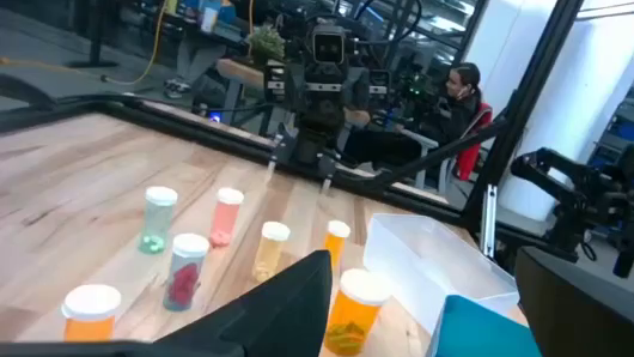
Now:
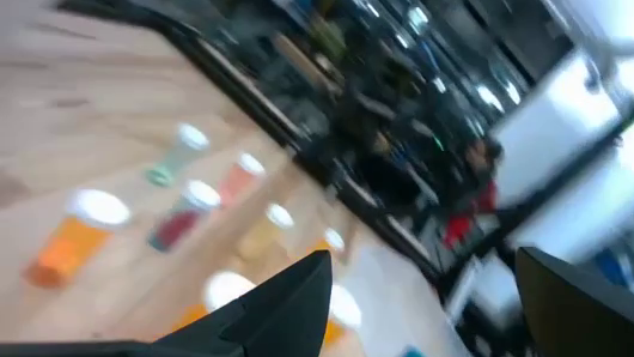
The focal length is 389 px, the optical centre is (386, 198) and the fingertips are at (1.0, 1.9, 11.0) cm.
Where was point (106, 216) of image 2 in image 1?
[101, 307]
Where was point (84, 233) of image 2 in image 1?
[88, 328]
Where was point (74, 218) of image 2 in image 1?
[72, 320]
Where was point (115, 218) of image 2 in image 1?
[111, 305]
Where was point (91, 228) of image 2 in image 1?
[94, 321]
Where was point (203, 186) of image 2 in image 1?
[187, 236]
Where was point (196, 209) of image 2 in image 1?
[192, 260]
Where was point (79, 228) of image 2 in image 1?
[83, 325]
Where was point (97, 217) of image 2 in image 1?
[91, 311]
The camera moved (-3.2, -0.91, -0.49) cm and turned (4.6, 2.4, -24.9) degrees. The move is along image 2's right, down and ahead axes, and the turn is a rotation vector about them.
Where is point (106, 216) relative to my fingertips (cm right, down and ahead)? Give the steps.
In image 1: (101, 307)
Lens distortion: small
Without the rotation = (101, 307) rotated by (-4.6, -2.4, 24.9) degrees = (44, 203)
Disparity in x = 44 − 106 = -62 px
Pixels from centre = 44 − 386 = -342 px
Depth = (focal length × move right − pixels from centre × move ahead) ÷ disparity = (389 × (-3.2) − (-342) × (-0.49)) ÷ (-62) = (-1244.8 − 167.58) ÷ (-62) = -1412.38 ÷ (-62) = 22.8 cm
Right of the camera ≈ -16.7 cm
Down from the camera ≈ 1.1 cm
Offset = (right, down, depth) − fingertips = (-16.7, 1.1, 22.8) − (1.0, 1.9, 11.0) = (-17.7, -0.8, 11.8) cm
Between the fingers? no
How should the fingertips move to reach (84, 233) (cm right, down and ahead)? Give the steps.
In image 1: (88, 328)
Lens distortion: small
Without the rotation = (88, 328) rotated by (-4.6, -2.4, 24.9) degrees = (20, 217)
Disparity in x = 20 − 84 = -64 px
Pixels from centre = 20 − 386 = -366 px
Depth = (focal length × move right − pixels from centre × move ahead) ÷ disparity = (389 × (-3.2) − (-366) × (-0.49)) ÷ (-64) = (-1244.8 − 179.34) ÷ (-64) = -1424.14 ÷ (-64) = 22.3 cm
Right of the camera ≈ -17.6 cm
Down from the camera ≈ 2.0 cm
Offset = (right, down, depth) − fingertips = (-17.6, 2.0, 22.3) − (1.0, 1.9, 11.0) = (-18.6, 0.1, 11.3) cm
Between the fingers? no
